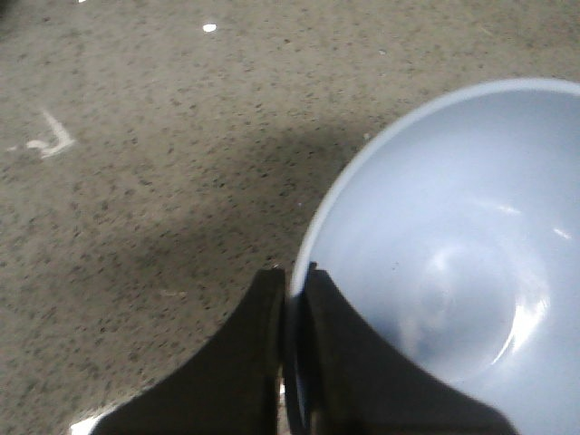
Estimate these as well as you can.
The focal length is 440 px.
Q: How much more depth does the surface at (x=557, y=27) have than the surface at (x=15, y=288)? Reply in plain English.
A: Something like 9.5 centimetres.
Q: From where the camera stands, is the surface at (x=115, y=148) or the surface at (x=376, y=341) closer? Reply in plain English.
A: That would be the surface at (x=376, y=341).
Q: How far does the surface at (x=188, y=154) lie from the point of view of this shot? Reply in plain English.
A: About 25.7 centimetres.
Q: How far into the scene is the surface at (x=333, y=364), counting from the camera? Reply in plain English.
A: Around 7.4 centimetres.
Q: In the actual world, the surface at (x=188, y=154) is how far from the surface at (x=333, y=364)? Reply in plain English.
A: approx 20.1 centimetres
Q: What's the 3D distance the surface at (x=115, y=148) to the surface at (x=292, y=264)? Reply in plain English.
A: Roughly 11.9 centimetres in a straight line.
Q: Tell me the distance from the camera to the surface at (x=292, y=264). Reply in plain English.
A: About 25.4 centimetres from the camera.
